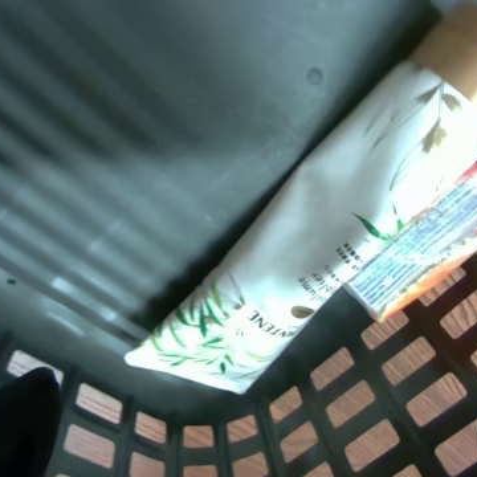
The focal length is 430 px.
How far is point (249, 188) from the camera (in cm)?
20.3
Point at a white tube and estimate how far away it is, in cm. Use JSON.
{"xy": [341, 227], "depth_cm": 17.6}
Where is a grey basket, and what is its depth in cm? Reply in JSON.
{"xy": [36, 133], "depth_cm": 17.4}
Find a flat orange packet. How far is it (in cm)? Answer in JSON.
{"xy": [453, 227], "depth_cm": 18.0}
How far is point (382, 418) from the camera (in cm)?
20.2
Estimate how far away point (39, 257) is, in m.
0.198
